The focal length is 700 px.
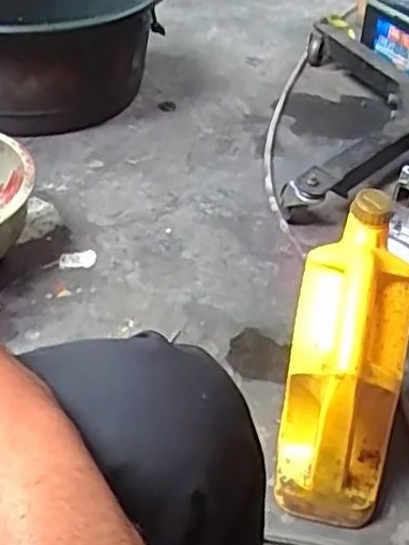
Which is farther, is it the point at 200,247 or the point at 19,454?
the point at 200,247

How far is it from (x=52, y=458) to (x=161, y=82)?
1.408 m

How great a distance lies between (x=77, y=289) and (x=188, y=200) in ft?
0.952

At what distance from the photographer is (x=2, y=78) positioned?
1291 millimetres

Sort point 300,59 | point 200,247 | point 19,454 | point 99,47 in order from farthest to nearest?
point 300,59
point 99,47
point 200,247
point 19,454

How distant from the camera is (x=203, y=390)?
35.9 centimetres

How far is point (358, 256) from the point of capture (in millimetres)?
756

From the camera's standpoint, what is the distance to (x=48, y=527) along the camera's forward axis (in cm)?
23.8

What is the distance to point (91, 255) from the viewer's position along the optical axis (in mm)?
1153

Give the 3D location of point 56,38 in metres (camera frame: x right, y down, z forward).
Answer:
(-0.267, -0.423, 1.249)

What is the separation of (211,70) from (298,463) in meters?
1.152

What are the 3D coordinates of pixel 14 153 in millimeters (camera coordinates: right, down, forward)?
(-309, -194, 1146)

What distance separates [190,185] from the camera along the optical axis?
1.304 meters

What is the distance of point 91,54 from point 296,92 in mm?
574

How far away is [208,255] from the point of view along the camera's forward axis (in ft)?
3.815

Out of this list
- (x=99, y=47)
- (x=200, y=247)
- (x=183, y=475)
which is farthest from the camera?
(x=99, y=47)

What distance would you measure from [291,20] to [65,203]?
978mm

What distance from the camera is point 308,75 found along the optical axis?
65.55 inches

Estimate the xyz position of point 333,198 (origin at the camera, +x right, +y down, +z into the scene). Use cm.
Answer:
(23.0, -13.2, 123.9)

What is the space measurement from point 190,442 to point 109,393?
0.157ft

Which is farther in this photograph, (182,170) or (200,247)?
(182,170)

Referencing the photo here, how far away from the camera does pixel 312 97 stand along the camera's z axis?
1.605m

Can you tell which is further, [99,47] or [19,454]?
[99,47]
